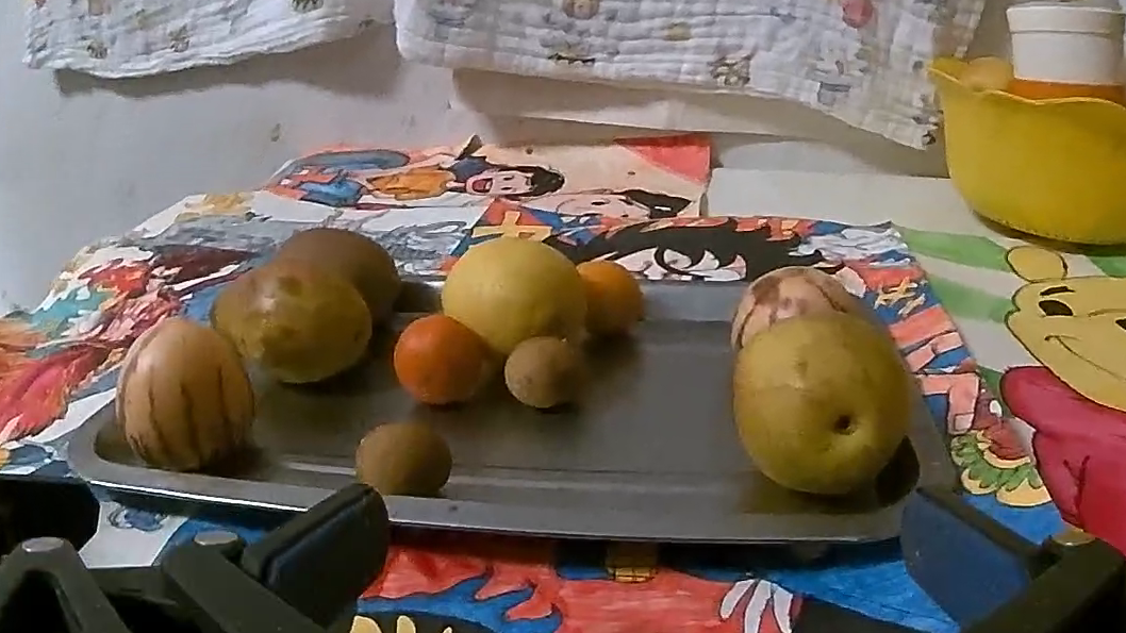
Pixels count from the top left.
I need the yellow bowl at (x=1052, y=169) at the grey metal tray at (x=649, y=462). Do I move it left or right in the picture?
left
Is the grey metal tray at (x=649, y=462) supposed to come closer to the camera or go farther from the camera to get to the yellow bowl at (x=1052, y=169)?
farther
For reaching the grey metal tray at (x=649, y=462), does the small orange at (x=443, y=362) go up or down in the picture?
down
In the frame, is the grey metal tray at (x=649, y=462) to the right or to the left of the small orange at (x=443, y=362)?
right
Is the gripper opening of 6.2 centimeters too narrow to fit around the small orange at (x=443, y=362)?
No
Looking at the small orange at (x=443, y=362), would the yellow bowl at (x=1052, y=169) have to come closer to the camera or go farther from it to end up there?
closer
